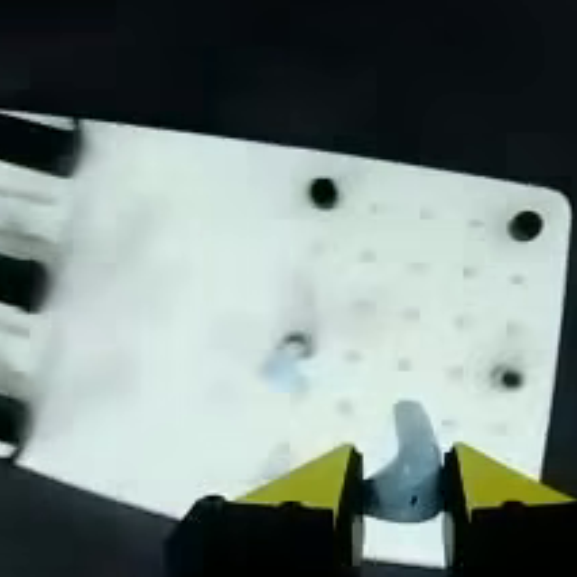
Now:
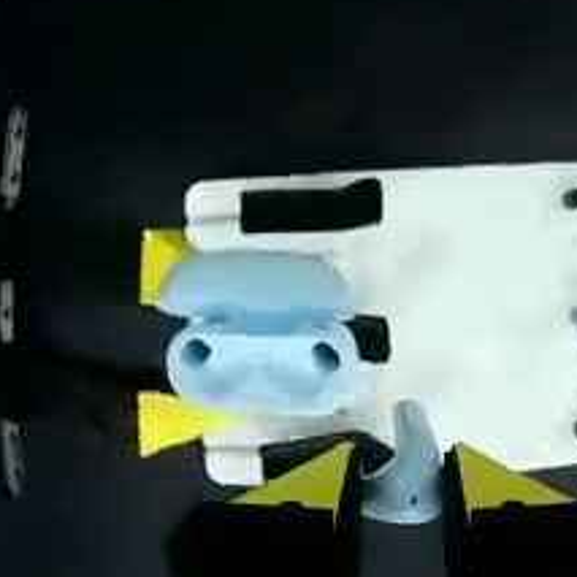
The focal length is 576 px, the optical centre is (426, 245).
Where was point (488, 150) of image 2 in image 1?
[249, 123]
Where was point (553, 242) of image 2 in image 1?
[288, 242]
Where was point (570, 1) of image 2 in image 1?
out of view
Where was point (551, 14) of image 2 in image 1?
out of view
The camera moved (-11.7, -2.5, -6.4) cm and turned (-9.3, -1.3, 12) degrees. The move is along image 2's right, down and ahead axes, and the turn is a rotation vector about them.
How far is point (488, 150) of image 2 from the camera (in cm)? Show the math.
Match in image 1: (249, 123)
Lens distortion: too large to triangulate
Estimated depth ≈ 29.3 cm
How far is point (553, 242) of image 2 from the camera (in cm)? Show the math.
Match in image 1: (288, 242)
Lens distortion: small
Without the rotation = (288, 242) rotated by (9.3, 1.3, -12) degrees = (293, 176)
Shift in x = 293 − 553 = -260 px
Pixels from centre = 293 − 426 = -133 px
Depth = (focal length × move right − pixels from centre × move ahead) ÷ shift = (576 × (-11.7) − (-133) × (-6.4)) ÷ (-260) = (-6739.2 − 851.2) ÷ (-260) = -7590.4 ÷ (-260) = 29.2 cm
